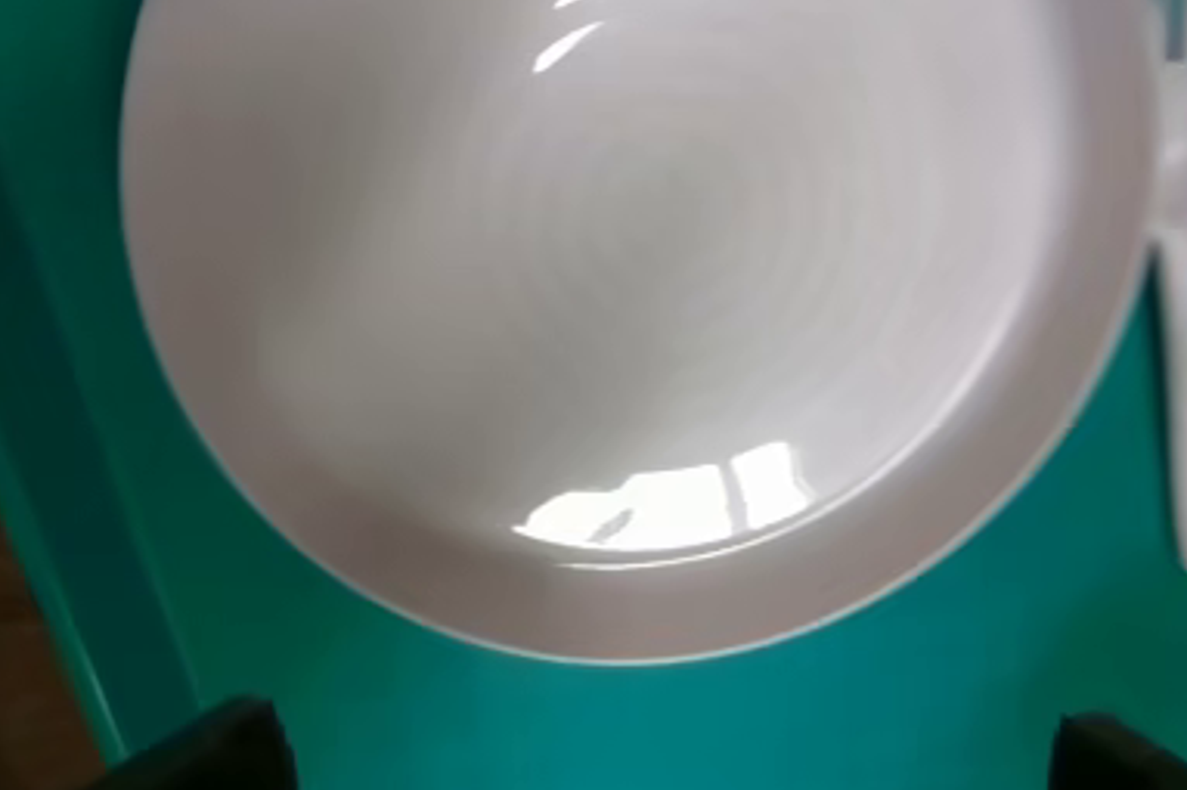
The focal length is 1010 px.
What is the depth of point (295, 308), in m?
0.188
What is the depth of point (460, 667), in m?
0.235
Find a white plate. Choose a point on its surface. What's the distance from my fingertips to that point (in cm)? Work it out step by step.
Where the fingertips would meet: pixel (662, 749), depth ≈ 9.5 cm
White plate: pixel (639, 125), depth ≈ 18.9 cm
Ahead = object depth − fingertip depth = 18.9 − 9.5 = 9.4 cm
Right of the fingertips ≈ -0.5 cm
Down from the fingertips ≈ -8.4 cm
Total distance = √(ahead² + right² + down²) = √(9.4² + (-0.5)² + (-8.4)²) = 12.6 cm
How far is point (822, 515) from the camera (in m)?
0.226
